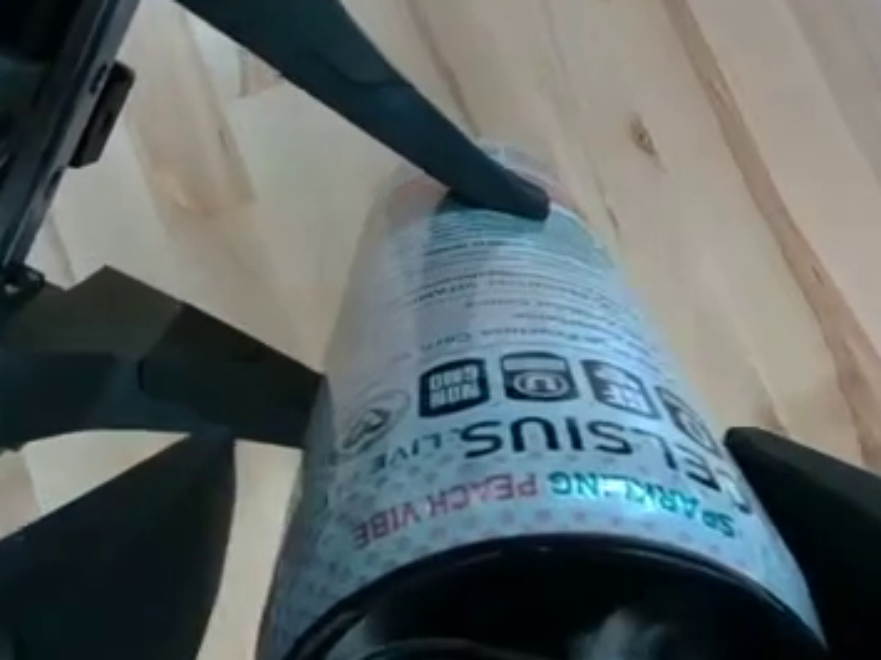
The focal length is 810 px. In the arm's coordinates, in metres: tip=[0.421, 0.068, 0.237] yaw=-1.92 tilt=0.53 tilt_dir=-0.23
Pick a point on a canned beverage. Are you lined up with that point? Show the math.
Canned beverage: at (542, 624)
Going straight down, the gripper lands at: (497, 470)
Gap right in the picture ~ 0.003 m
Gap up in the picture ~ -0.013 m
Picture right, in the arm's axes = (cos(yaw), sin(yaw)) = (cos(-1.92), sin(-1.92)) = (-0.342, -0.940)
Picture up, in the arm's axes = (-sin(yaw), cos(yaw)) = (0.940, -0.342)
Move = gap right * picture right + gap up * picture up = 0.003 * (-0.342, -0.940) + (-0.013) * (0.940, -0.342) = (-0.013, 0.002) m
Goal = tip + move = (0.421, 0.068) + (-0.013, 0.002) = (0.408, 0.070) m
Length of the move = sqrt((-0.013)**2 + 0.002**2) = 0.013 m
Lined up (within 0.02 m)? 0.013 < 0.02, so yes
